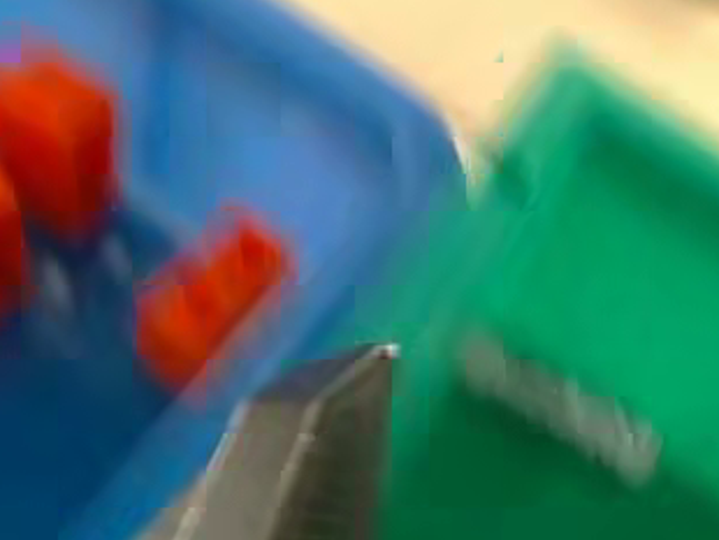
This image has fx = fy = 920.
Measured from the camera, the farther of pixel (x=490, y=202) and pixel (x=117, y=207) is pixel (x=117, y=207).
Between pixel (x=511, y=378) and pixel (x=295, y=483), the nearer to the camera turns out to be pixel (x=295, y=483).
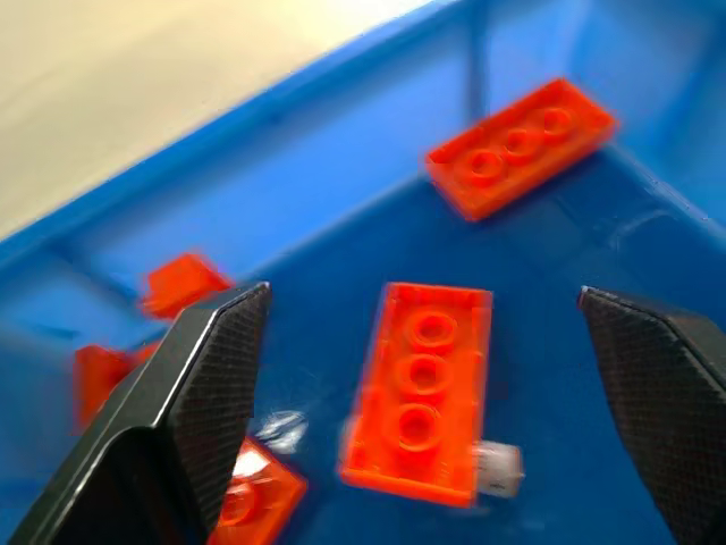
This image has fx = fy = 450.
Measured from the camera, the farther of pixel (x=94, y=240) and pixel (x=179, y=478) is pixel (x=94, y=240).
Between pixel (x=543, y=52) and pixel (x=461, y=341), the nearer to the camera turns out to be pixel (x=461, y=341).
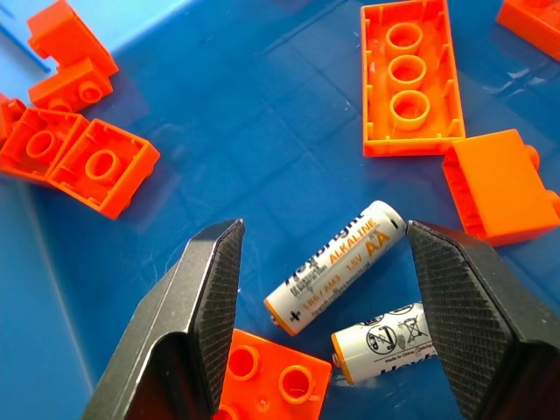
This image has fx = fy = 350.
Measured from the camera, the farther of pixel (x=233, y=52) and pixel (x=434, y=80) is pixel (x=233, y=52).
Between pixel (x=473, y=363) and pixel (x=370, y=167), the nearer to the camera turns out to be pixel (x=473, y=363).
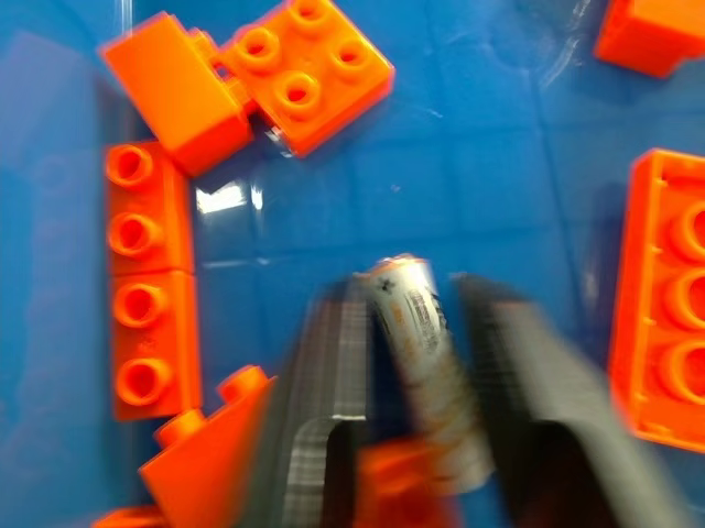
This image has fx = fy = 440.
Measured from the camera, the farther of pixel (x=258, y=169) and pixel (x=397, y=294) is pixel (x=258, y=169).
